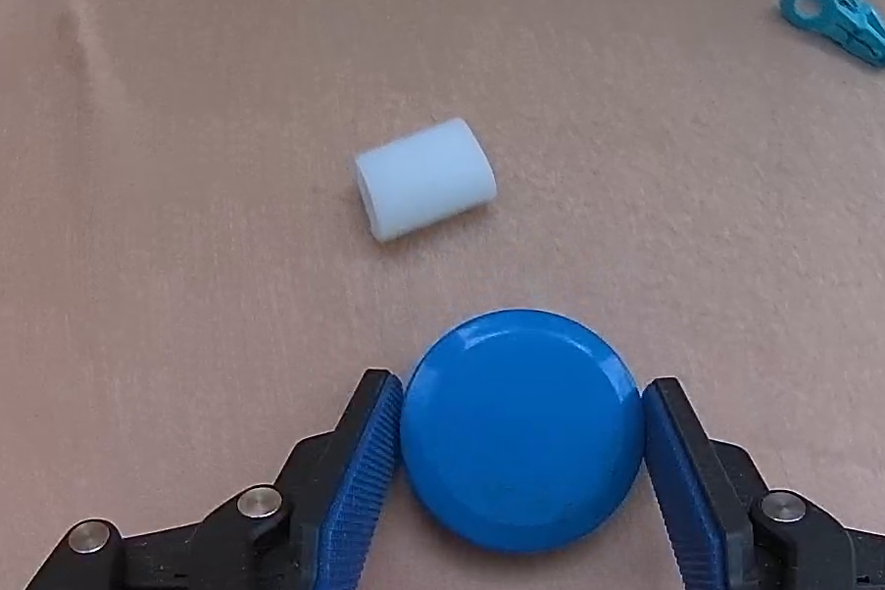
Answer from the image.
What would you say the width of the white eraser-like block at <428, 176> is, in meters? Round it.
~0.02 meters
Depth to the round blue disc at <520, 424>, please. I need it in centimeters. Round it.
~11 centimeters
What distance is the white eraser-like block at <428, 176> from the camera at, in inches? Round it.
~5 inches
